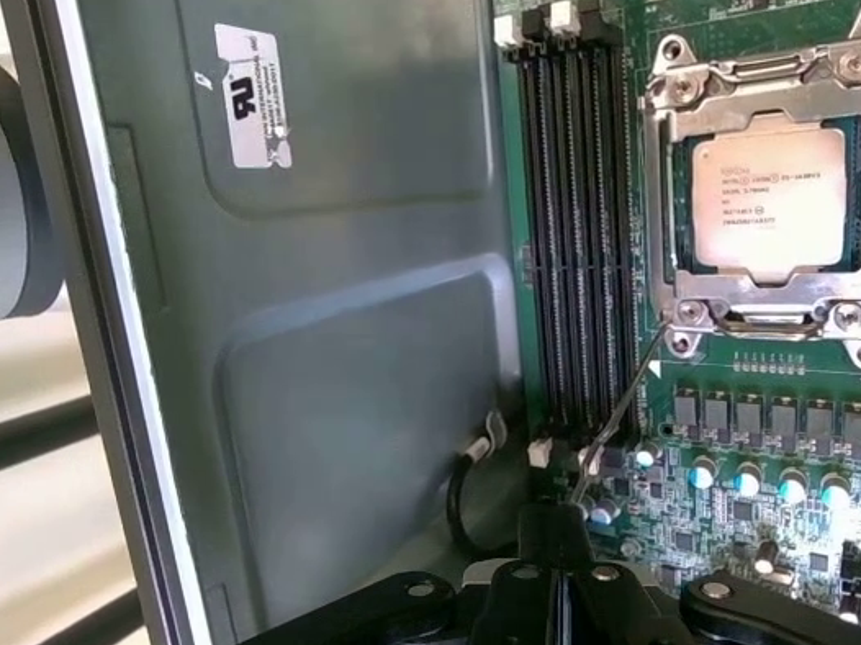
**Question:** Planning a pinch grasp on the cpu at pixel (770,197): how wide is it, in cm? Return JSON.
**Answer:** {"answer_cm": 4.3}

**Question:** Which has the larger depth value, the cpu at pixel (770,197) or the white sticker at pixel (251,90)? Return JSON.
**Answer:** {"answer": "cpu"}

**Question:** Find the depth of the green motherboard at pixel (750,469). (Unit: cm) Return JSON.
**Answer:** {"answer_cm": 21.8}

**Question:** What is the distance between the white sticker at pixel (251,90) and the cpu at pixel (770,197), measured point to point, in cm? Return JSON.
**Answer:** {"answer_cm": 14.4}

